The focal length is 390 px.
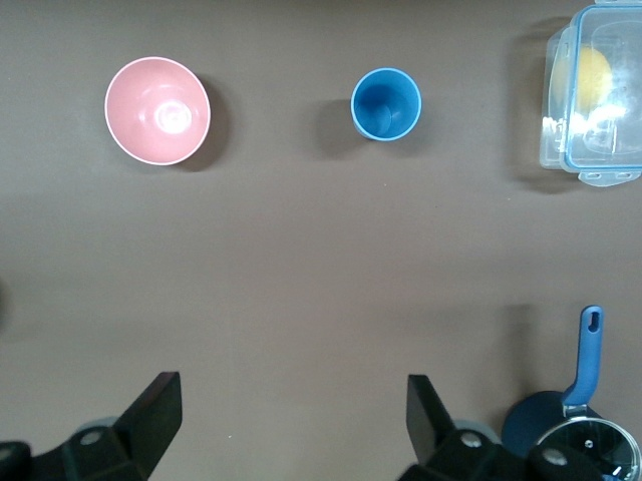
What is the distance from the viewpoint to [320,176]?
57.3cm

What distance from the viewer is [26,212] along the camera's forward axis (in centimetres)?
56.8

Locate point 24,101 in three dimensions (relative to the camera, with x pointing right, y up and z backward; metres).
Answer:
(-0.423, 0.199, -0.545)

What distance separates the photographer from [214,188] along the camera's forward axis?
571 millimetres

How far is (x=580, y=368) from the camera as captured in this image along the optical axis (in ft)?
1.754

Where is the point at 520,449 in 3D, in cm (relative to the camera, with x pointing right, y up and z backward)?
(29.9, -31.6, -58.5)

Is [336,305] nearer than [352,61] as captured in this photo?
No

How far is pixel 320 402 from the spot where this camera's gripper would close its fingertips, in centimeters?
50.6

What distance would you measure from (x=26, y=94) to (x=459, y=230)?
658mm

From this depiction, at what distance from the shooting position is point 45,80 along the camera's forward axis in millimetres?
541

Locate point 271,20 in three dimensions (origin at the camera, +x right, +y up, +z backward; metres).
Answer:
(-0.073, 0.310, -0.538)

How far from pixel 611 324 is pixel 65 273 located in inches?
33.95

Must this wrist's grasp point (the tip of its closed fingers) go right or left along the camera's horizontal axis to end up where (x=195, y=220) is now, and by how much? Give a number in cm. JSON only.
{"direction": "left", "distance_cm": 18.0}

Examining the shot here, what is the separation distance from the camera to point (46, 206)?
568mm

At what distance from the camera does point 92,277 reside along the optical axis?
1.923ft

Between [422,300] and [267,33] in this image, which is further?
[422,300]

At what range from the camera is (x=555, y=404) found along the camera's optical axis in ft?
1.945

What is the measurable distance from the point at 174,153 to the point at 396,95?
316mm

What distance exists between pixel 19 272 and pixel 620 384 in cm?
97.4

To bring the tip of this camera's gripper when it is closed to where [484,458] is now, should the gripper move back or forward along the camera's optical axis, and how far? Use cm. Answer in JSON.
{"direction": "back", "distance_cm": 6.7}

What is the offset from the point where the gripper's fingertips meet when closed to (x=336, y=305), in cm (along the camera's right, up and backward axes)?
(3.1, -3.8, -44.0)

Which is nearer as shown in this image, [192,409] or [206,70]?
[206,70]

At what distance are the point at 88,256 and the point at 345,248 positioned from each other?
388mm

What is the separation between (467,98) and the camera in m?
0.563

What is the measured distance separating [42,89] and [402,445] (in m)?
0.775
